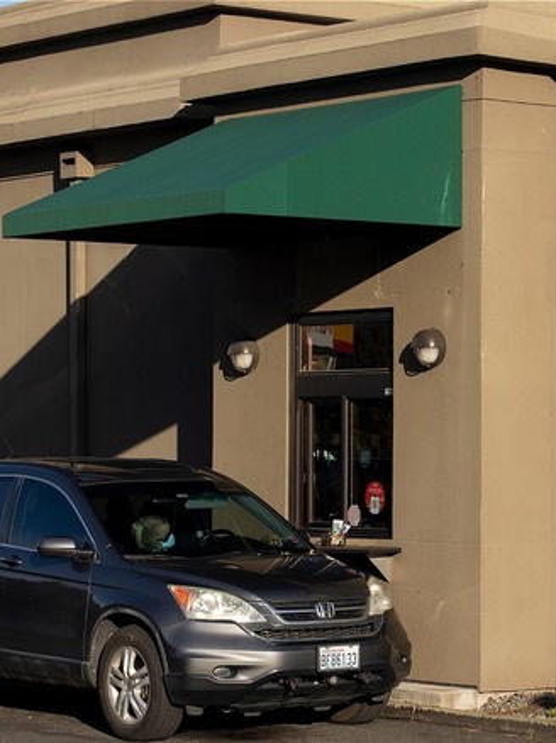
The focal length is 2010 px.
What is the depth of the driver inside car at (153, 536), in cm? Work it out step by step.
Edge pixels: (132, 535), (173, 535)
Actual size ≈ 27.4 cm
Size in the image = 173 − 132 = 41 px
Depth = focal length × actual size / size in the image = 2010 × 27.4 / 41 = 1343.3 cm
